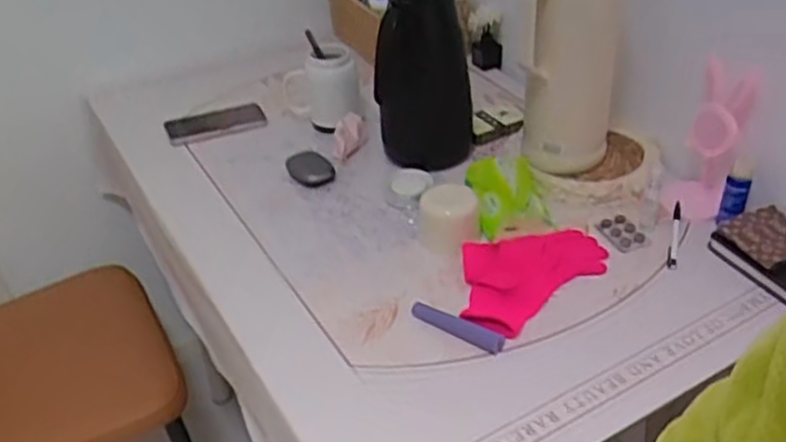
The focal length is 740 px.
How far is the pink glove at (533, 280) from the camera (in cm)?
97.6
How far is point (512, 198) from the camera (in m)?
1.03
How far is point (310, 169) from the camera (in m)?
1.15
